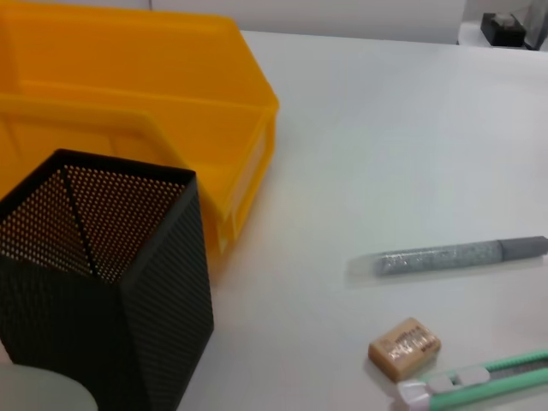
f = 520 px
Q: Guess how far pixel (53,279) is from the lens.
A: 191 mm
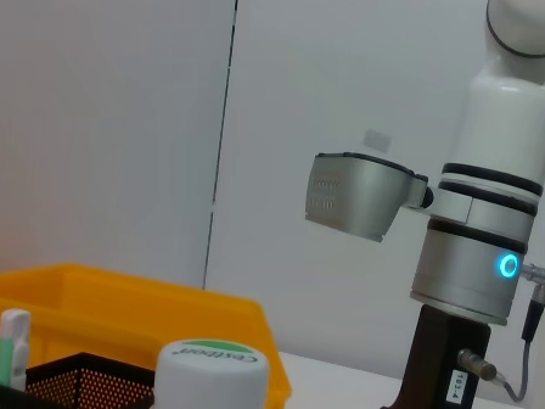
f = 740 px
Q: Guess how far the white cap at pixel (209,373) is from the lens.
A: 199 mm
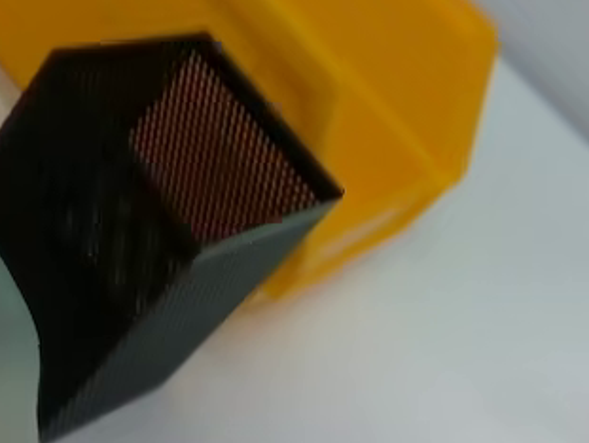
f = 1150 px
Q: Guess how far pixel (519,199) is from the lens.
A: 666 mm
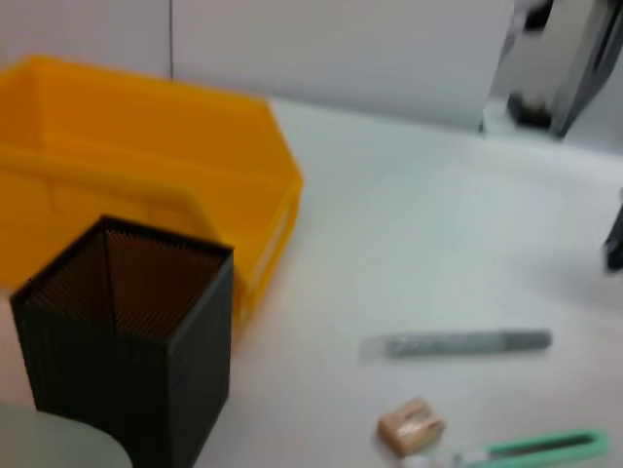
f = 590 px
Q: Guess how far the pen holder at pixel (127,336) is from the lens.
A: 237 mm
